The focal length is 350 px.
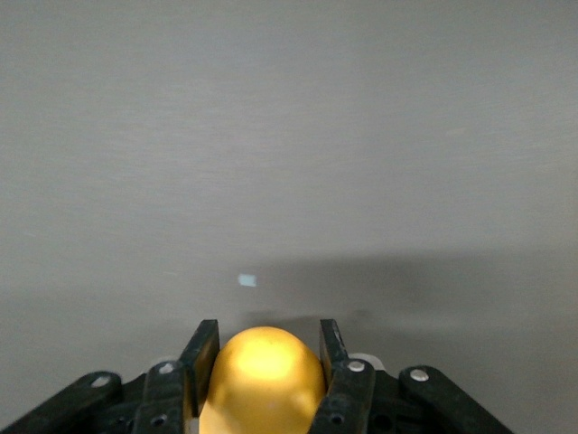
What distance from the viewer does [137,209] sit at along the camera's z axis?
0.200 m

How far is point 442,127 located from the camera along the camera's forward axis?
0.644ft

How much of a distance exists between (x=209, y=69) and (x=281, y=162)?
6.7 cm

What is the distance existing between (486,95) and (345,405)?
18.6cm

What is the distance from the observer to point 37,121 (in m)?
0.200

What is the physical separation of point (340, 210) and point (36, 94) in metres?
0.187

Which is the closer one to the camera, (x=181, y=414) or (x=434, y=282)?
(x=181, y=414)

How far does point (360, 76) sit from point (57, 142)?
0.584 ft

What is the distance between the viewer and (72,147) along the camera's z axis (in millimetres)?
200

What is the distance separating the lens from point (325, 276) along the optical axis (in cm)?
19.9

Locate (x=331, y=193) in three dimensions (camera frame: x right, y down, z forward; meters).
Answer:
(0.023, -0.015, 0.198)

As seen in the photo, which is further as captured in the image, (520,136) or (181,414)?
(520,136)

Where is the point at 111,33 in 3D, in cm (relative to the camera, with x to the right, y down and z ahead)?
(-10.3, -10.7, 19.9)

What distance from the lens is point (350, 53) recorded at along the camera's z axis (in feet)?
0.645

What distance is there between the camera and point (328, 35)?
0.197 metres

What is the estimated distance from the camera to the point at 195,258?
20.0 centimetres

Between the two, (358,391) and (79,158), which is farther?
(79,158)

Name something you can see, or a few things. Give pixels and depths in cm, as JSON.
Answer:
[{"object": "yellow potato", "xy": [264, 378], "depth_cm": 13.0}]
